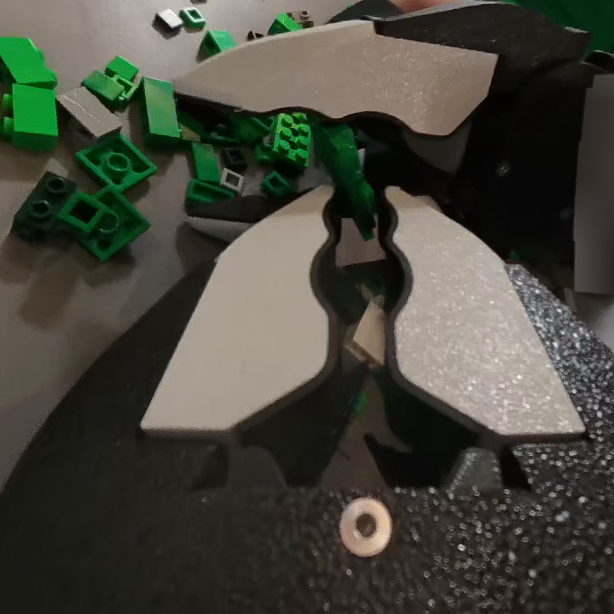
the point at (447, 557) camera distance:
0.052 m
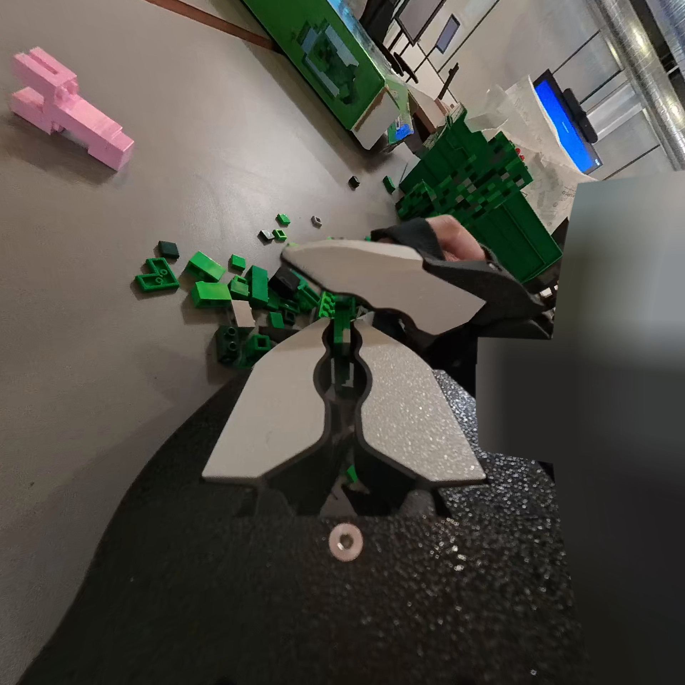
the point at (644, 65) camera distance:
4.273 m
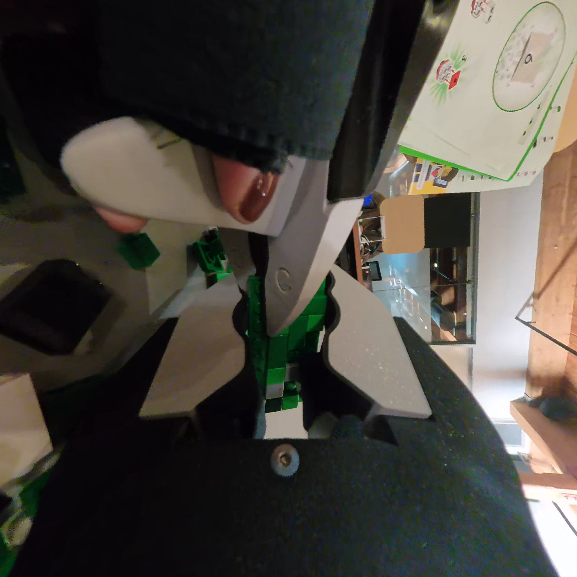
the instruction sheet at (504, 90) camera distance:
0.263 m
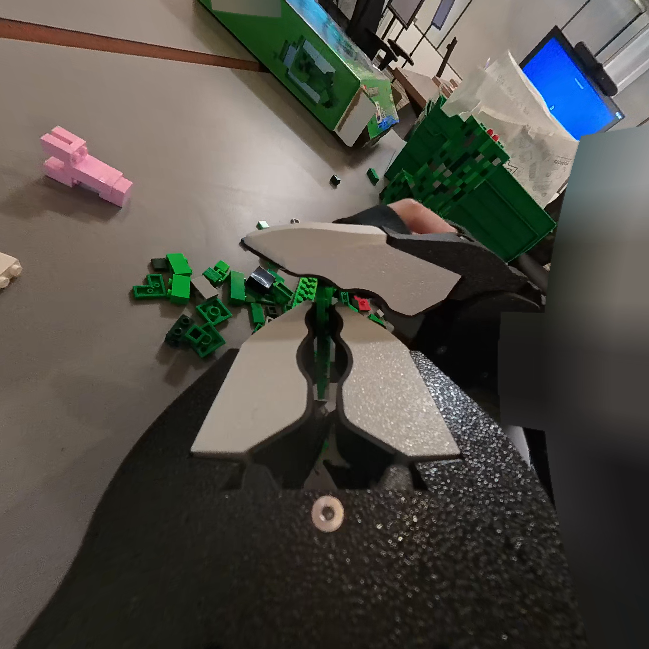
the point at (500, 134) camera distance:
0.476 m
